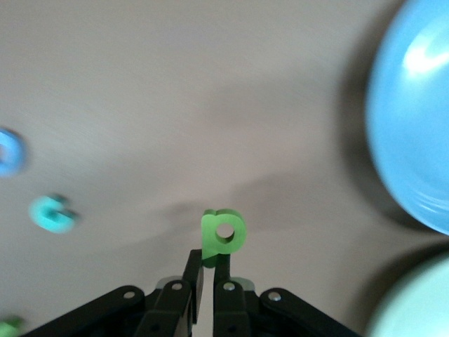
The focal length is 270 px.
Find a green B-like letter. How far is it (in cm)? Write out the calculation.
Location: (215, 245)
Endpoints: (223, 209), (224, 254)
Apparent size = √((224 - 223)² + (254 - 209)²) = 45 px
True size ≈ 2.4 cm
Depth = focal length · true size / apparent size = 270 · 2.4 / 45 = 14.4 cm
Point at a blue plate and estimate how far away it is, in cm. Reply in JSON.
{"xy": [407, 103], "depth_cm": 19.6}
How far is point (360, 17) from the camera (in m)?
0.192
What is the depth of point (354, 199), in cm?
21.7
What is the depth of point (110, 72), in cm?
19.0
